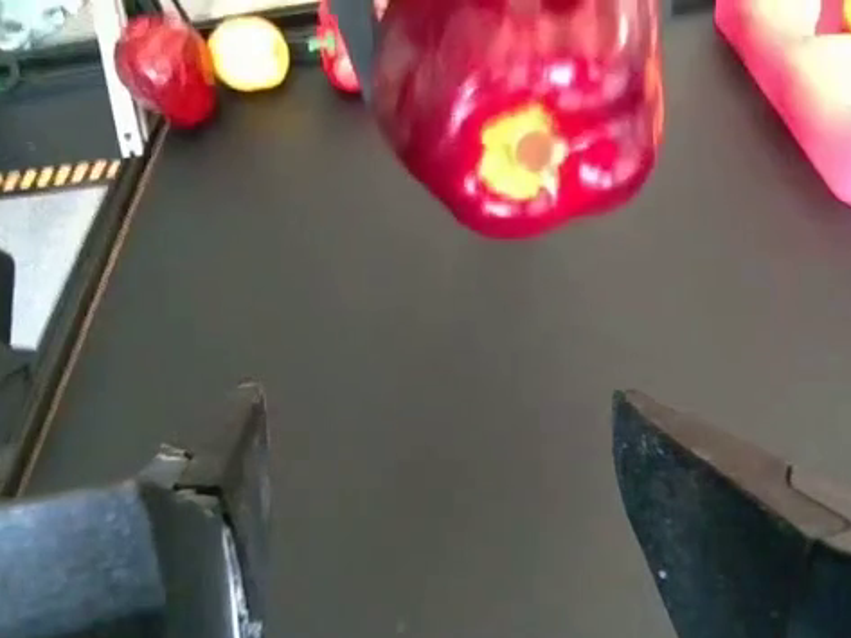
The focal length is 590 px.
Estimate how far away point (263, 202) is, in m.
0.451
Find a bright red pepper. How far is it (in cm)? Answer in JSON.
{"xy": [162, 56], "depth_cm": 46.2}
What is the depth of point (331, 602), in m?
0.278
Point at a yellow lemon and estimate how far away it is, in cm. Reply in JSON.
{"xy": [247, 38], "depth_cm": 49.9}
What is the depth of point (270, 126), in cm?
50.5
